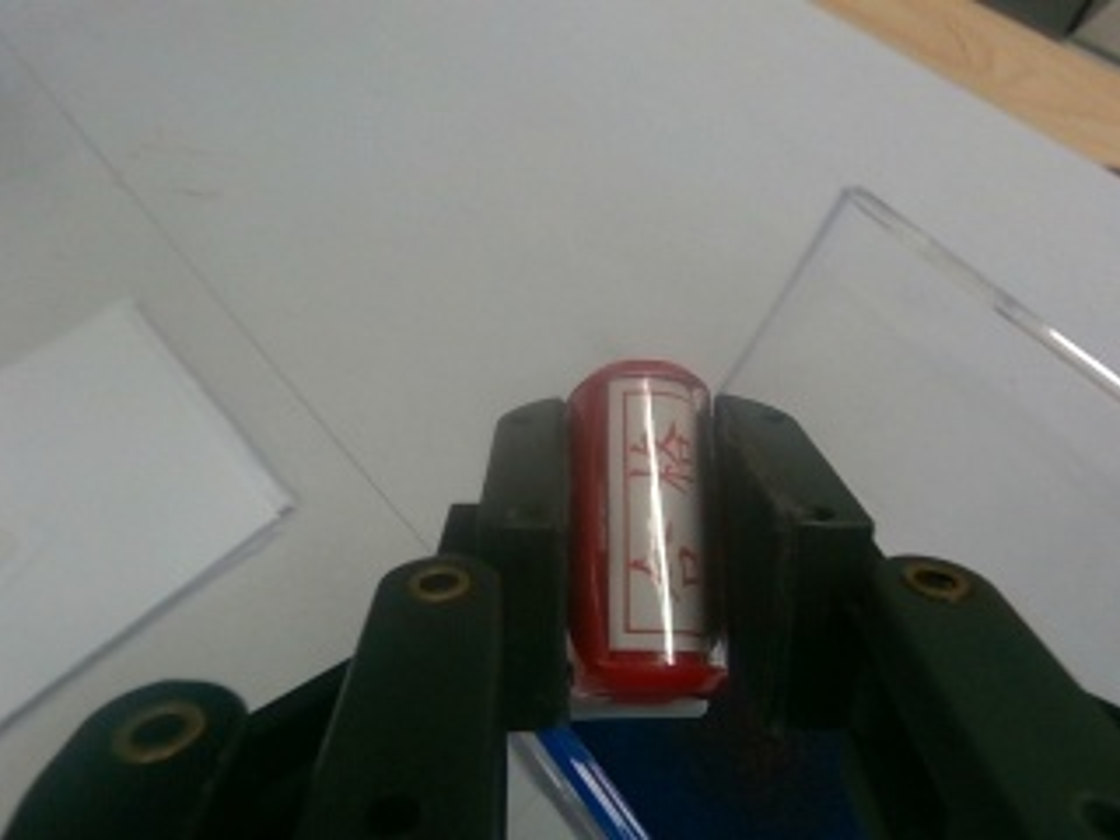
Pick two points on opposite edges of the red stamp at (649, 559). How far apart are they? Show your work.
Real size ≈ 4.0 cm
Edge pixels: (649, 362), (649, 705)
Size in pixels = 705 - 362 = 343 px
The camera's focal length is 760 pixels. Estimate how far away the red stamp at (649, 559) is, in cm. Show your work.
Depth = focal length * real size / size in pixels = 760 * 4.0 / 343 = 8.9 cm
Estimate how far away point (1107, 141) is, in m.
0.343
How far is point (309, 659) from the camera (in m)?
0.201
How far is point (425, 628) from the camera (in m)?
0.063
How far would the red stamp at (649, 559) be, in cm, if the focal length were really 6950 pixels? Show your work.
Depth = focal length * real size / size in pixels = 6950 * 4.0 / 343 = 81.0 cm
